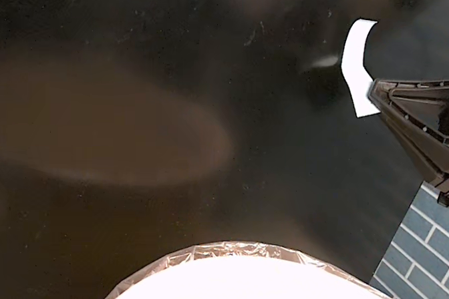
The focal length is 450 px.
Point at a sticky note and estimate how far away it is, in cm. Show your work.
Position in the image: (355, 56)
Edge pixels: (358, 20), (360, 117)
Size in pixels = sqrt((360 - 358)^2 + (117 - 20)^2) = 97 px
Physical size ≈ 6.7 cm
Distance from the camera = focal length * physical size / size in pixels = 450 * 6.7 / 97 = 31.1 cm
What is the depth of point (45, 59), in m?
0.227
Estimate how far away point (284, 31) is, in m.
0.295
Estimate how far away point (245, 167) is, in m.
0.340
